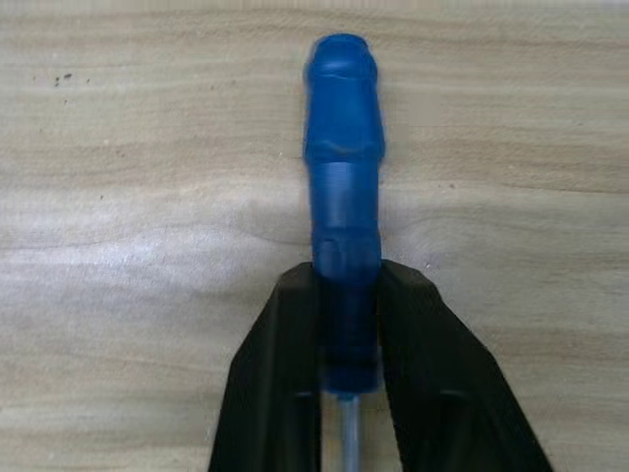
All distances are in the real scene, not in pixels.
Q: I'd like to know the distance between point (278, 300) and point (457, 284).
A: 58 millimeters
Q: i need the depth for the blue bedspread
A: I can't see the blue bedspread here.
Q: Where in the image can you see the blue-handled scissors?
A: I can't tell, because I don't see any blue-handled scissors.
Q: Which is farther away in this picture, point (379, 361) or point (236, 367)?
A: Point (379, 361)
